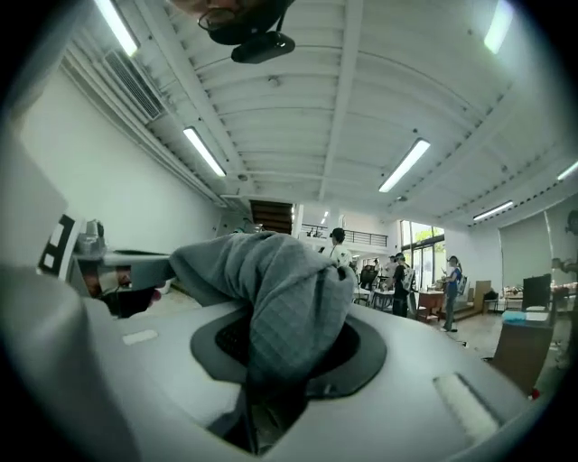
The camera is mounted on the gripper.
Nearer to camera: pixel (230, 171), or pixel (340, 200)?
A) pixel (230, 171) B) pixel (340, 200)
=> A
Determine whether pixel (335, 189) is located at a distance greater than 20 ft from the camera.
A) No B) Yes
=> A
What's the depth to pixel (261, 220)?
A) 9 ft B) 13 ft
=> B
Give me the range from the camera to pixel (379, 121).
A) 2 ft B) 4 ft C) 1 ft
=> B
